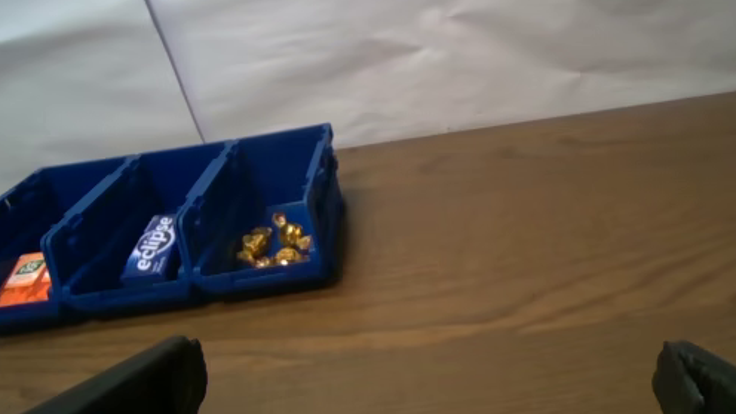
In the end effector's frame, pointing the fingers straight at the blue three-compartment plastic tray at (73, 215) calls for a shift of 28.9 cm left and 12.2 cm down.
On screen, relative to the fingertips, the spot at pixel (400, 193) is higher.
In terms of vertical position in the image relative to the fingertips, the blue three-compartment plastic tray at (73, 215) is further up.
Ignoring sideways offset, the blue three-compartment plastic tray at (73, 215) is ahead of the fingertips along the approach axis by 24.7 cm.
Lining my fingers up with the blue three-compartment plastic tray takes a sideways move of 28.9 cm left.
